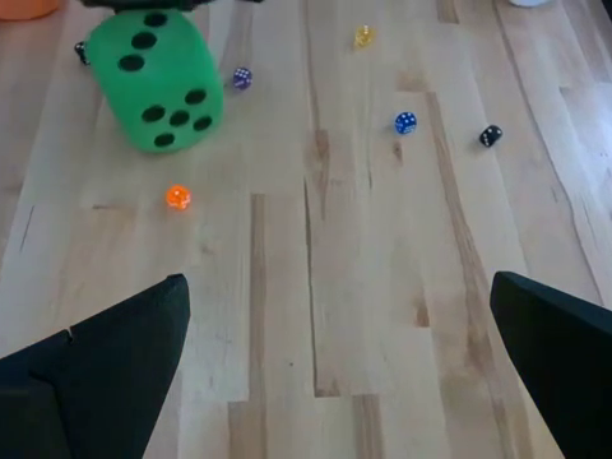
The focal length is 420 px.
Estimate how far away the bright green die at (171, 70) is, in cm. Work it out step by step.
Real size: about 7.8 cm
Edges: (108, 102), (208, 52)
Size in the image = sqrt((208 - 108)^2 + (102 - 52)^2) = 112 px
Distance from the camera = focal length * real size / size in the image = 420 * 7.8 / 112 = 29.2 cm
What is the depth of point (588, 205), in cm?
36.0
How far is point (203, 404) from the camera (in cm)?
26.9
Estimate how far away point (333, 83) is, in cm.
39.2
